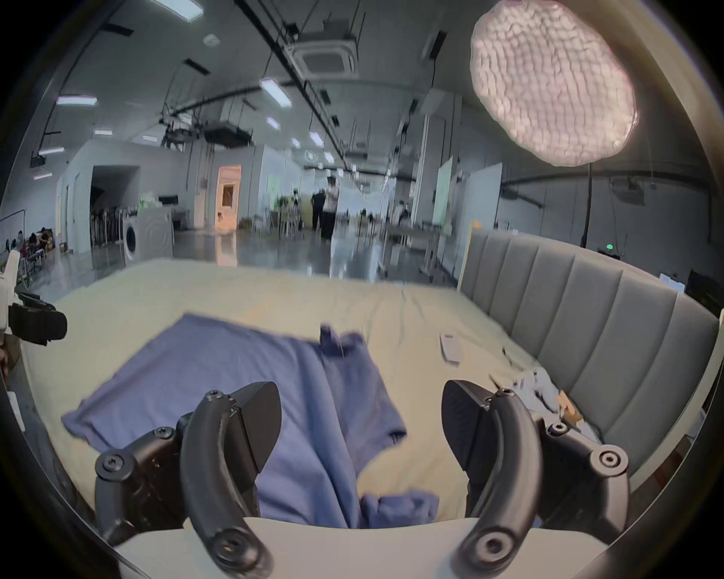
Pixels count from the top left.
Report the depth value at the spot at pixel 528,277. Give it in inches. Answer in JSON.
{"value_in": 22.1}
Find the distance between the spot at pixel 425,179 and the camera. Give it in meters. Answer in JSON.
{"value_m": 5.154}
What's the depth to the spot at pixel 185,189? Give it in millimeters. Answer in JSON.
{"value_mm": 5012}
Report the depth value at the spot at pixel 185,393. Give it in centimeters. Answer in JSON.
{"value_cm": 27.1}
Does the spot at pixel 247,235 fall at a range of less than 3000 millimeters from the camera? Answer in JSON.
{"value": false}
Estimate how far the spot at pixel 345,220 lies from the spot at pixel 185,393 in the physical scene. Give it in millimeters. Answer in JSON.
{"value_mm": 6795}
